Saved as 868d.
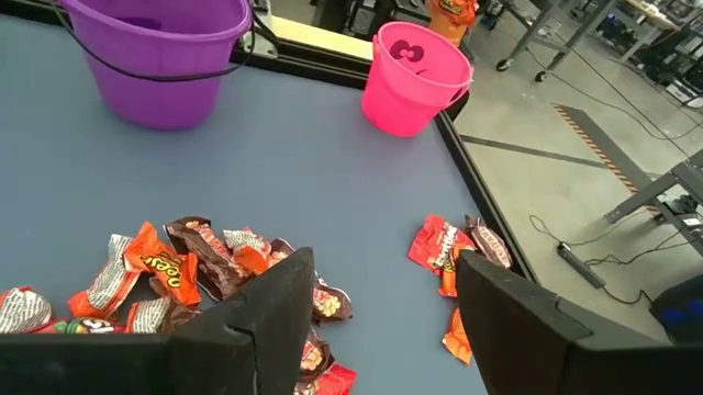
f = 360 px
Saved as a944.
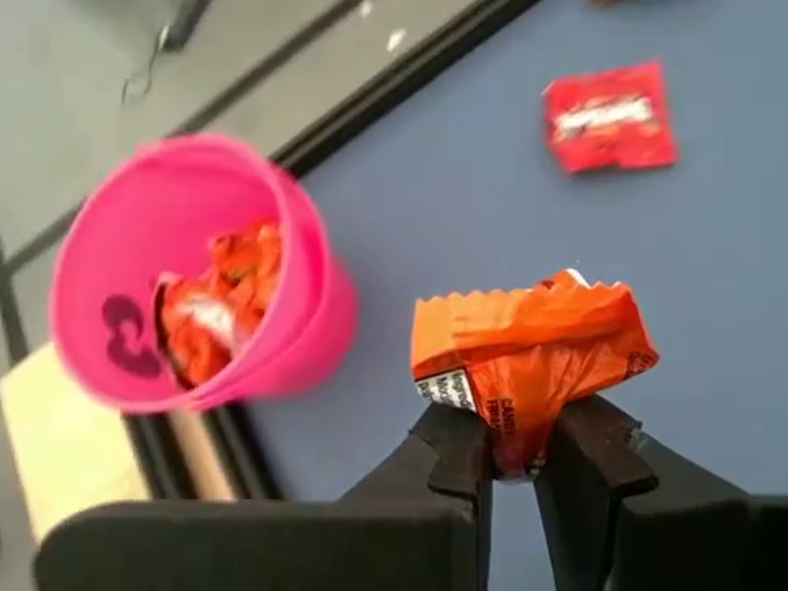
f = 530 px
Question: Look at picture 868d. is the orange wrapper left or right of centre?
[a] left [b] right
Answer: [a]

